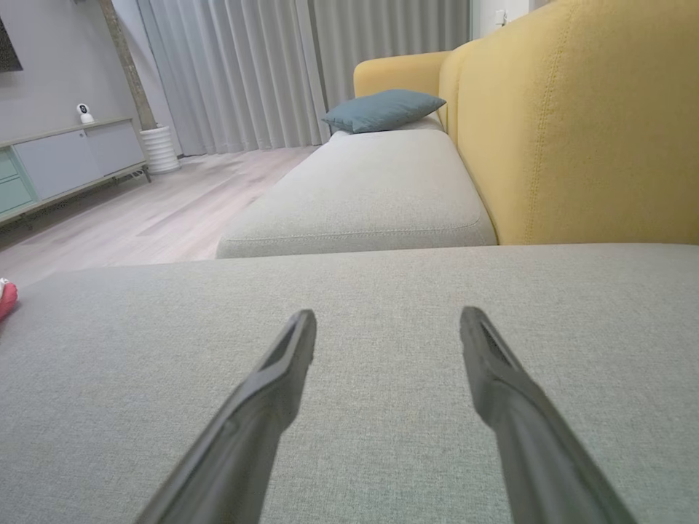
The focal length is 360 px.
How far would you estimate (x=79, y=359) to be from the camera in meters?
0.35

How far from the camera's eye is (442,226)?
0.65 metres

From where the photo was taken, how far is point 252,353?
31.6 cm

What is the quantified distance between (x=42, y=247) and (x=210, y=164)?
1796mm

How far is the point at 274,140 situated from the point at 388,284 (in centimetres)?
384.7

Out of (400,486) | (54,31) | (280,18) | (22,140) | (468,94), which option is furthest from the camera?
(280,18)

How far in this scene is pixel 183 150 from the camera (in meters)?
4.14

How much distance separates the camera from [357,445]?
8.79 inches

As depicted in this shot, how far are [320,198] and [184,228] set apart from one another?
1.38 meters

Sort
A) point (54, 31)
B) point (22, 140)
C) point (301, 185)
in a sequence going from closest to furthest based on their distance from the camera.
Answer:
point (301, 185) → point (22, 140) → point (54, 31)

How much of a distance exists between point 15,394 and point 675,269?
0.67 m

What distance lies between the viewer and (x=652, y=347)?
255 mm

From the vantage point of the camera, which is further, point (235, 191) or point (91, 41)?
point (91, 41)

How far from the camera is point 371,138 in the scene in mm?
1456

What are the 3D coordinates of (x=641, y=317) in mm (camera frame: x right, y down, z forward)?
(257, 48, 288)

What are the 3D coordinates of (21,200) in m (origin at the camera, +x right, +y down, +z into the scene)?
(-1.821, -0.339, 2.122)

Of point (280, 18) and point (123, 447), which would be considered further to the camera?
point (280, 18)

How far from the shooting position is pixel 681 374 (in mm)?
228

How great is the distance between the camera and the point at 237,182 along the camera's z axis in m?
2.72

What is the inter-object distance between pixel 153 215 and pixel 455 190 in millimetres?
2006

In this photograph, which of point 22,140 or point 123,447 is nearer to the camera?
point 123,447

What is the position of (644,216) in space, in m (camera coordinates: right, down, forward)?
(0.448, -0.071, 0.506)

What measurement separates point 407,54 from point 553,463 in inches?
152.81
